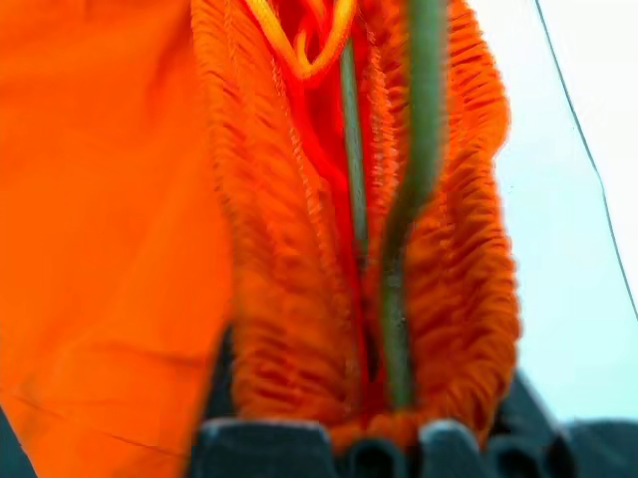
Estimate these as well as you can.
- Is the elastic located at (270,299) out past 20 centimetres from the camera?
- Nope
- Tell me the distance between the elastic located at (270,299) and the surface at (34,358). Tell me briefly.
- About 10.8 centimetres.
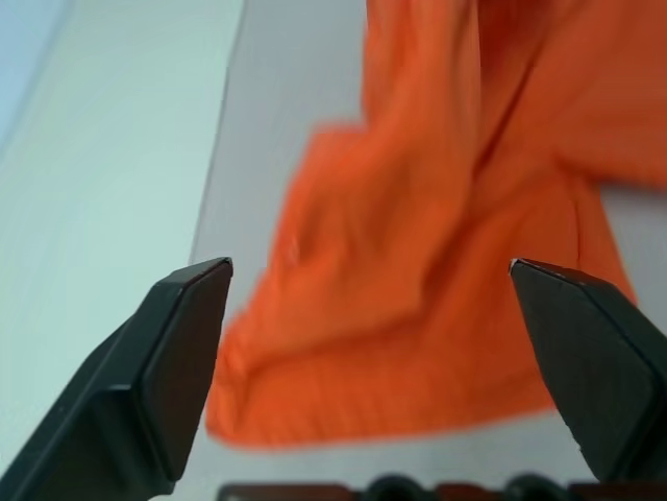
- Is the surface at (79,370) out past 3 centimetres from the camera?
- Yep
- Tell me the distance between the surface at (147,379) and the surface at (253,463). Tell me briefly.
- About 20.3 centimetres.
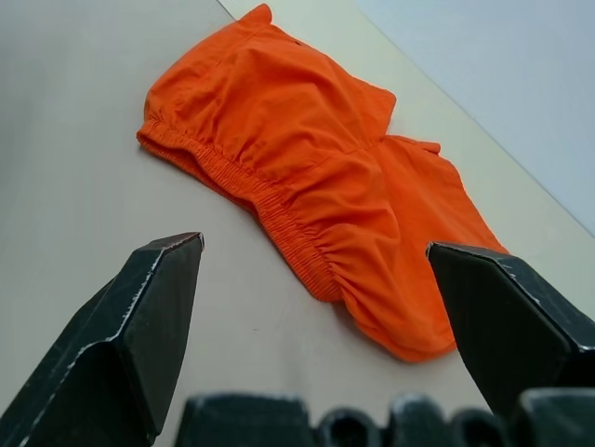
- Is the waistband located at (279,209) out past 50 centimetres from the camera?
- Nope
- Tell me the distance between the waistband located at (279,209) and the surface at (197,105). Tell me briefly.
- About 10.2 centimetres.
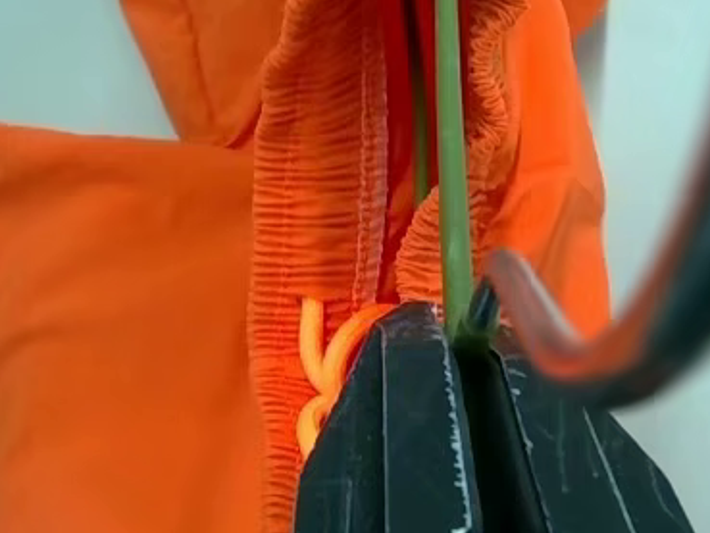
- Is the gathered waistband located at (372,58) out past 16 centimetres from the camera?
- Nope
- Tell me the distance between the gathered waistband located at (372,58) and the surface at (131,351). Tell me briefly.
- About 14.9 centimetres.
